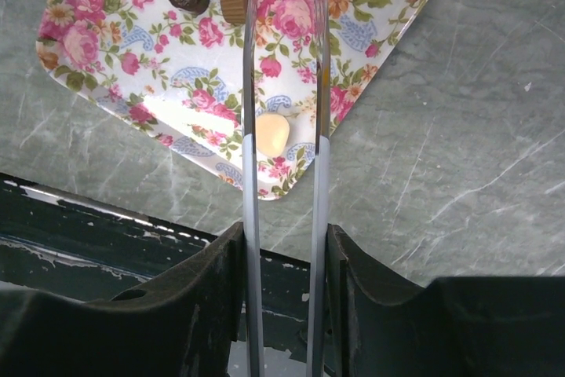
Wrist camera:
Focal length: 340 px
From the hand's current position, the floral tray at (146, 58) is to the left.
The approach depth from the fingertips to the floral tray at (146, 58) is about 156 mm.
